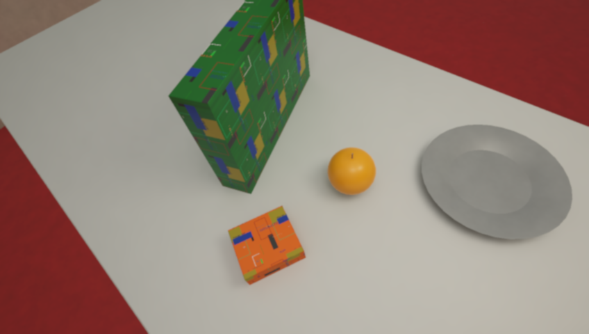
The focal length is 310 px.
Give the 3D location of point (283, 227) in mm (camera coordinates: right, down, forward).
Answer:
(-14, 80, 415)

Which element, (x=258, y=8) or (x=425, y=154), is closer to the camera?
(x=258, y=8)

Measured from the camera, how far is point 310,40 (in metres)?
0.689

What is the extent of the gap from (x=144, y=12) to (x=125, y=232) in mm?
661

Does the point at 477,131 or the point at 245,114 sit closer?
the point at 245,114

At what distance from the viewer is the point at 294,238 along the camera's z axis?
0.404m

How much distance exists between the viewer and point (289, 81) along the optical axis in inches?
20.76

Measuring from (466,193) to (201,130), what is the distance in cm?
36.8

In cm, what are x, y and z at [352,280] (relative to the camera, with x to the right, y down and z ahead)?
(7.4, 14.3, 39.4)

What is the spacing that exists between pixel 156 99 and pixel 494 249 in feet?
2.092

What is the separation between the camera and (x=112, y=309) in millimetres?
1308

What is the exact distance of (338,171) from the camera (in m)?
0.423

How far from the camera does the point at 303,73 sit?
1.915ft

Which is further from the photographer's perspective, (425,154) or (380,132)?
(380,132)

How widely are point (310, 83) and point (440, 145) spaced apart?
0.269 m

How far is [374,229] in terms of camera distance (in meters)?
0.428

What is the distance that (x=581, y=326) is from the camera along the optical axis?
0.339 meters

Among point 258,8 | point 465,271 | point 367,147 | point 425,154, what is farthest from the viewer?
point 367,147

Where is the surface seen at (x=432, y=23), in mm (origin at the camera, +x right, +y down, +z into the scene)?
(952, -991, 2148)

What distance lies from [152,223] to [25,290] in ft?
4.727

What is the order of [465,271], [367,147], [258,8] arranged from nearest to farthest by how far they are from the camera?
[465,271] < [258,8] < [367,147]

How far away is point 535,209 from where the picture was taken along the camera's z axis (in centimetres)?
40.8

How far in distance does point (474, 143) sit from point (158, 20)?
79.9 centimetres
